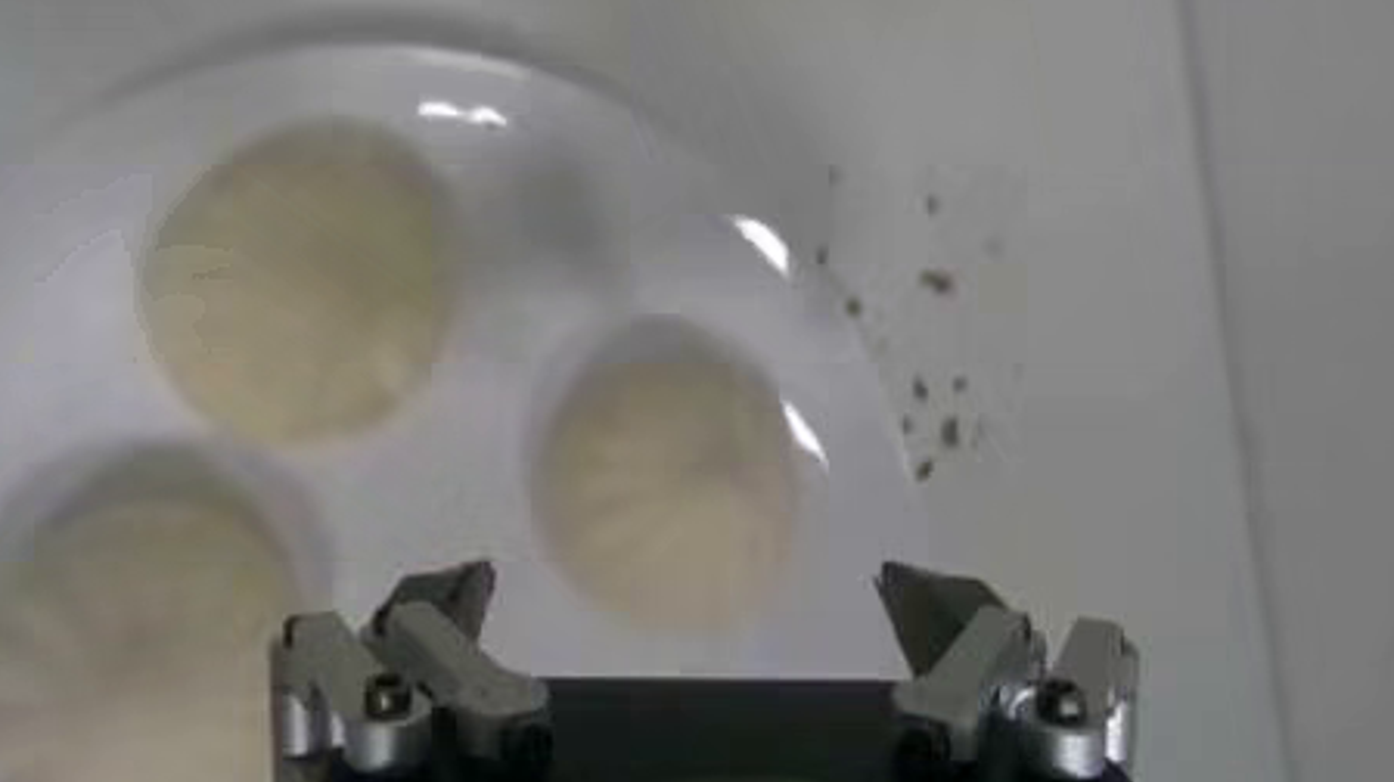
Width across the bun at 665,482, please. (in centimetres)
8.4 centimetres

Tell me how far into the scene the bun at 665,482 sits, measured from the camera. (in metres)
0.316 metres

